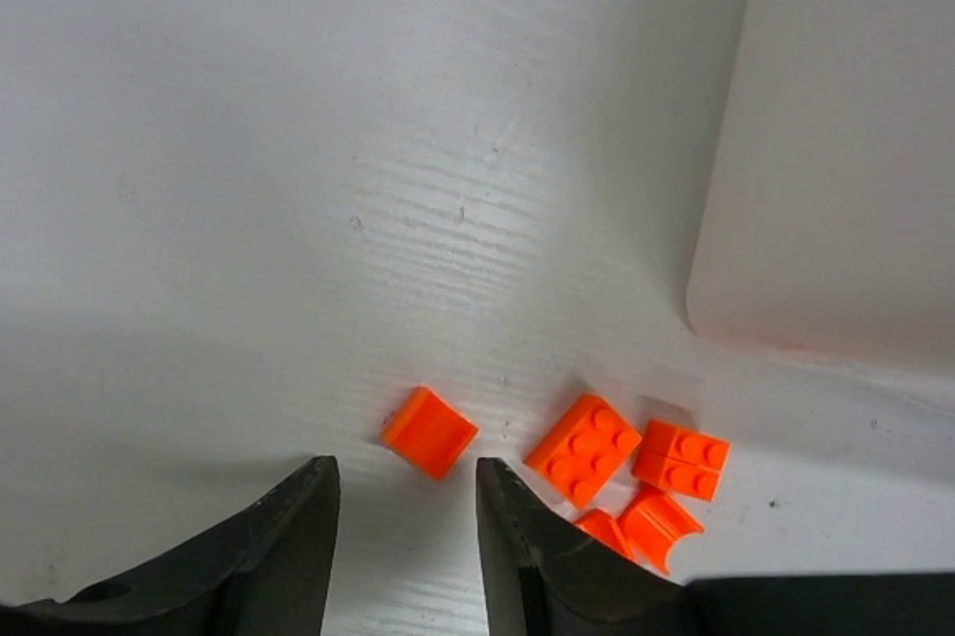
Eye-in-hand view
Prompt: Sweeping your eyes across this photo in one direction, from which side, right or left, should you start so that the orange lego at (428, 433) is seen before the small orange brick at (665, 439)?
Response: Left

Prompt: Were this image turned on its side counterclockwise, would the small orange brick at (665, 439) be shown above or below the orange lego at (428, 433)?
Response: Above

